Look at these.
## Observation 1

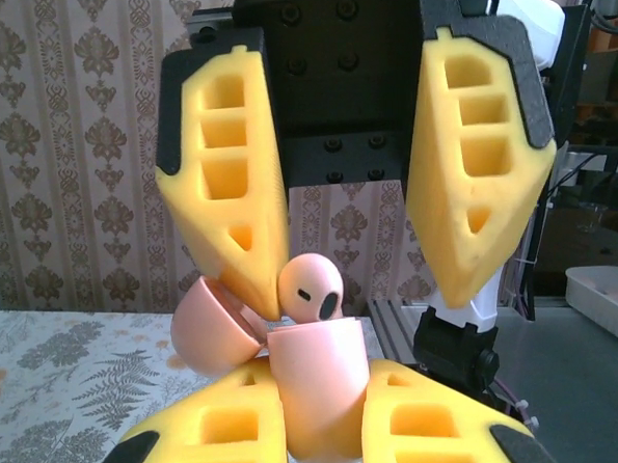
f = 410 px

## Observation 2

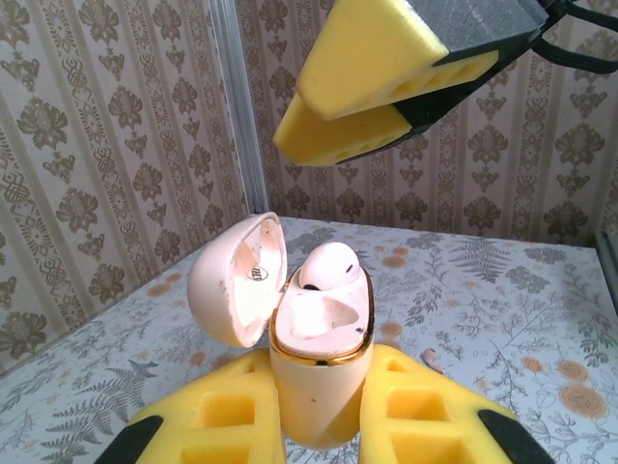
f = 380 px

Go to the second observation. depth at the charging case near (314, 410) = 7.3 cm
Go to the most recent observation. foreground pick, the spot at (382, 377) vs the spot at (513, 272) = the spot at (382, 377)
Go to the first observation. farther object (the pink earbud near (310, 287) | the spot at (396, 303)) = the spot at (396, 303)
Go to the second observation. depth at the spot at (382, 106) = 16.8 cm
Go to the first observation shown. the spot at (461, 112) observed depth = 9.5 cm
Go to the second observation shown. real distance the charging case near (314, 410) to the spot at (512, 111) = 70.8 cm
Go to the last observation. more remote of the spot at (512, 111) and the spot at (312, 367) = the spot at (512, 111)
